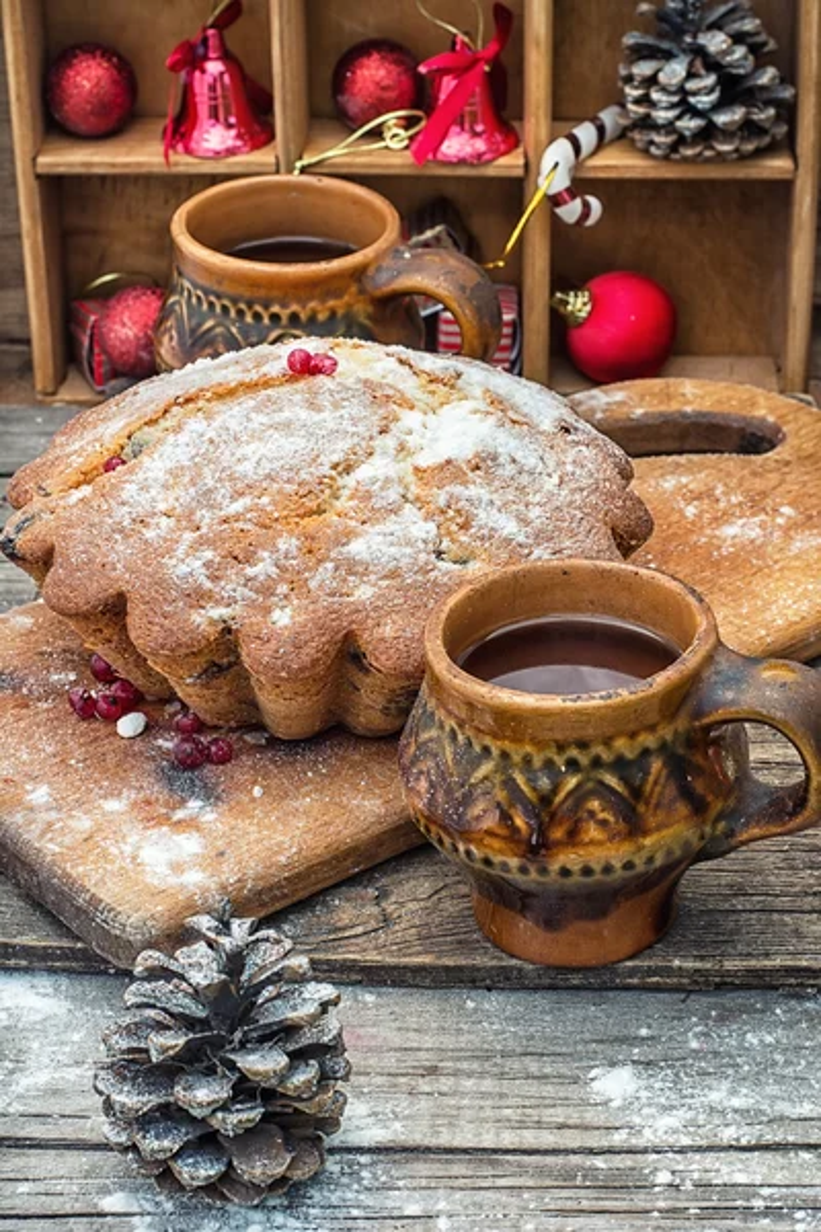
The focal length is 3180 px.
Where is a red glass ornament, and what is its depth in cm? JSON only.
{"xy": [618, 327], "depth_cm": 134.0}
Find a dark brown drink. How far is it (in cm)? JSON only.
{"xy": [569, 656], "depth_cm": 96.6}
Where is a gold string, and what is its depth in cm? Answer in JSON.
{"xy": [384, 142], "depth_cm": 132.4}
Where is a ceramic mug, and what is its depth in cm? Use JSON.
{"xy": [313, 286], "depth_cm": 115.4}
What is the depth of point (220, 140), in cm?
132.2
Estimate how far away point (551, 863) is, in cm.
92.7
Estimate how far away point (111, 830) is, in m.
1.00
